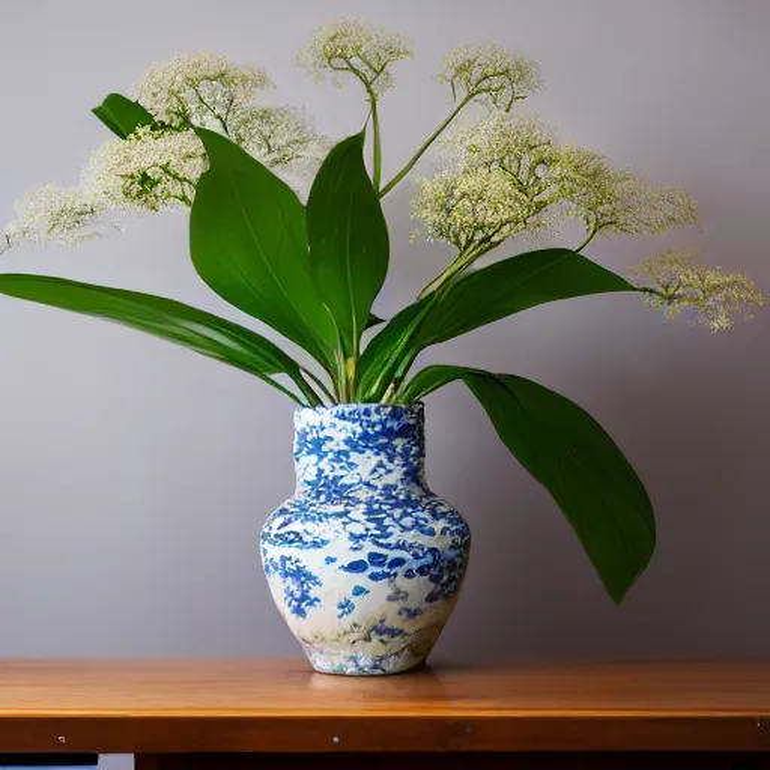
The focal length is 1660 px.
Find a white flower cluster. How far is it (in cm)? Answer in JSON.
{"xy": [534, 187], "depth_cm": 154.4}
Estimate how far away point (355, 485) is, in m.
1.533
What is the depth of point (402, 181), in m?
1.909
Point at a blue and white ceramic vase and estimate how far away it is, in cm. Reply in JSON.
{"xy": [364, 542], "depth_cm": 148.3}
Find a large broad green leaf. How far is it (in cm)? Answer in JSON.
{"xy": [480, 306], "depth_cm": 157.9}
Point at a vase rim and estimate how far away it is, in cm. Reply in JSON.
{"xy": [363, 408], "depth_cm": 154.4}
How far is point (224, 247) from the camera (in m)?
1.500
